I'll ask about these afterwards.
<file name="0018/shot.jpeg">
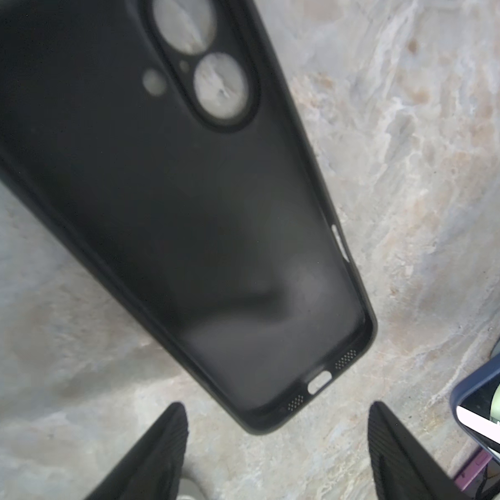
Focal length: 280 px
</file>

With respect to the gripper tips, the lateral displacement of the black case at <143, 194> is 1.6 inches left.
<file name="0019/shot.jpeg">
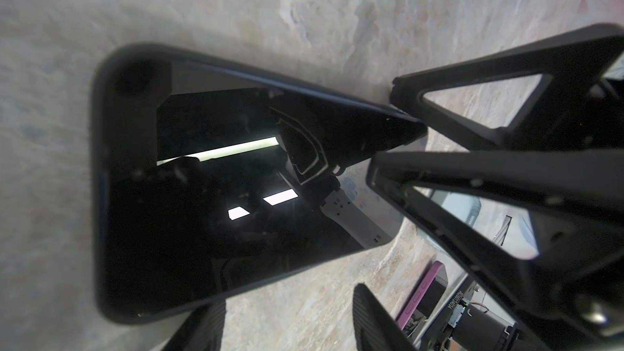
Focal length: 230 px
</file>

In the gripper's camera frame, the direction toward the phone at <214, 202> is up.
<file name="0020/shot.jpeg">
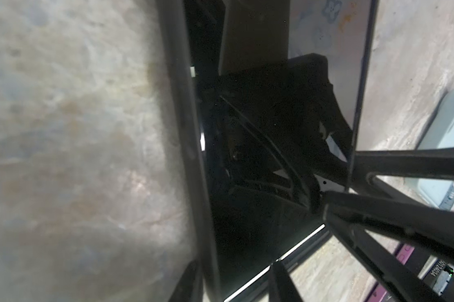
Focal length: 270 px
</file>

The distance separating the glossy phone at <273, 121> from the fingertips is 2.0 inches.
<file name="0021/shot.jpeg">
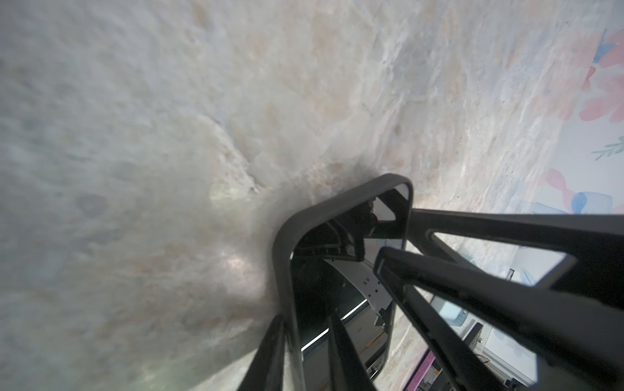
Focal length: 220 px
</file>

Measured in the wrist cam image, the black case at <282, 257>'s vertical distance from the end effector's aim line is 1.4 inches up.
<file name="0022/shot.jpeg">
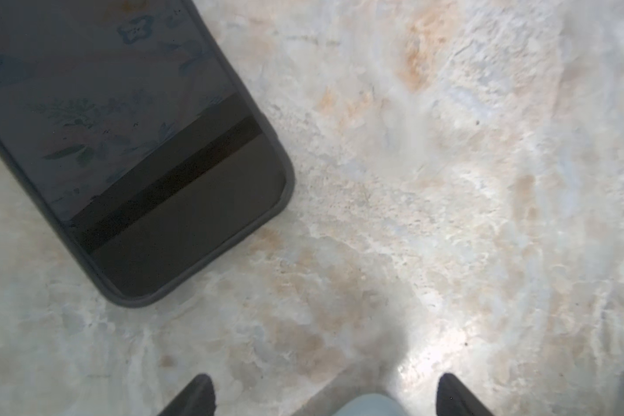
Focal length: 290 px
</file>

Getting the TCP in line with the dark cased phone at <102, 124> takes 2.8 inches left and 2.8 inches up.
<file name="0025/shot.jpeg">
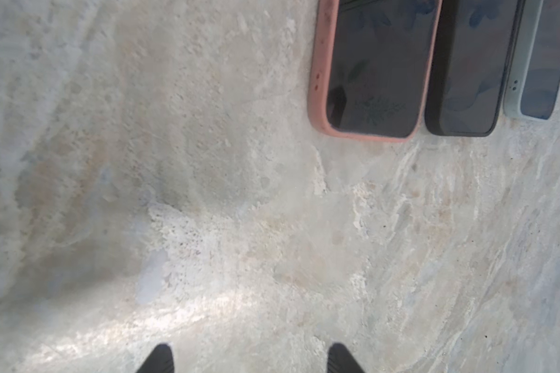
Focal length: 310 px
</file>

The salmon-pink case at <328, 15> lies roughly 5.0 inches from the fingertips.
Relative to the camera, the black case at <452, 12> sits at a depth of 7.0 inches.
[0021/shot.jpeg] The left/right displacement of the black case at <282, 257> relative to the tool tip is 0.3 inches left.
